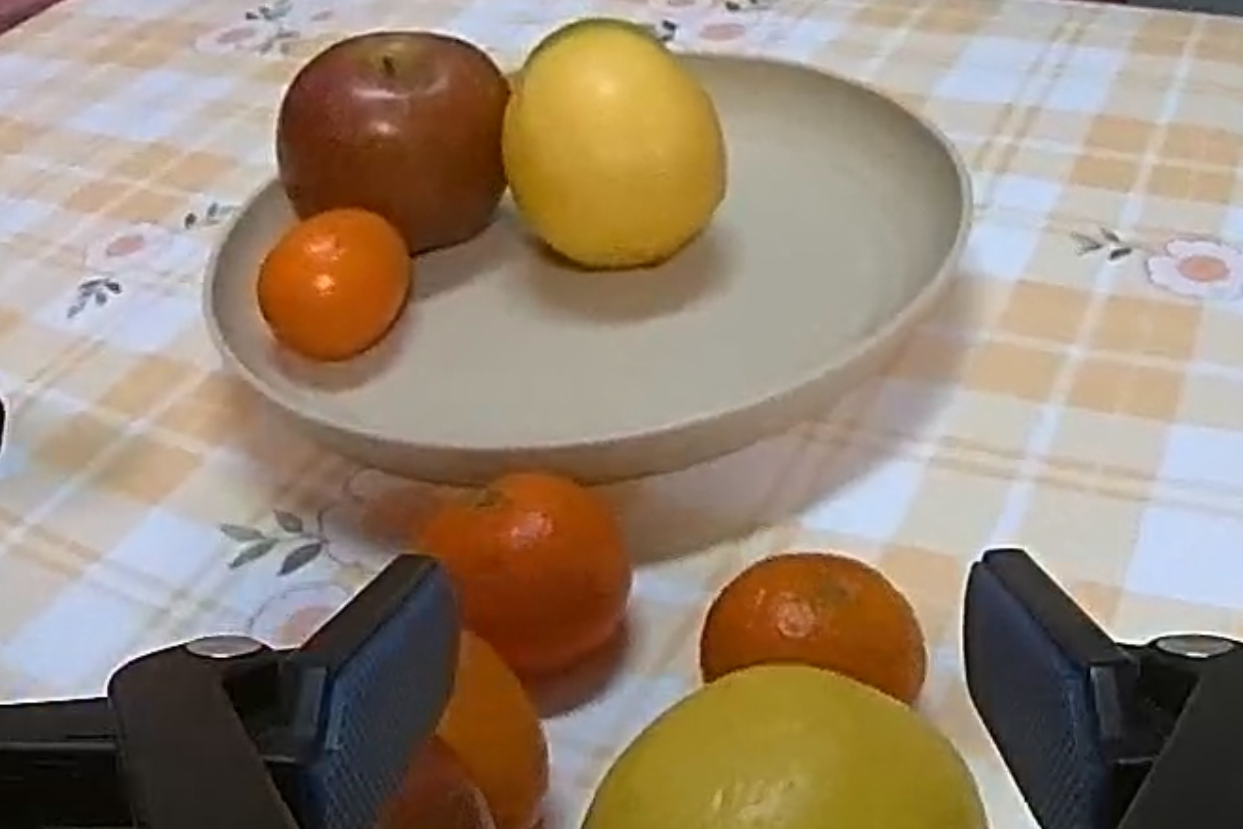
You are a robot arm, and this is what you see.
Judging by depth from the camera, is the plate near (x=518, y=358) farther or closer than the small orange near (x=801, y=603)? Farther
Hey, quick question: would the apple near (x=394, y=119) be too wide for the gripper if the fingers open to 5 cm? Yes
In image coordinates, must the lemon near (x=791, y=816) move up or down to reach the small orange near (x=801, y=603)? Up
Seen in the photo, is the lemon positioned left or right of the apple? Right
So if the plate near (x=518, y=358) were to go to where the lemon near (x=791, y=816) is, what's that move in the camera's left/right, up/down and forward/back? Report lengths in centimetres. No need to be exact. Right 6 cm, down 4 cm and back 18 cm
On the image's horizontal axis, does the apple fall left or right of the small orange near (x=801, y=603)? Left
If the apple were pushed to the lemon, would it move closer to the viewer or farther from the viewer? Closer
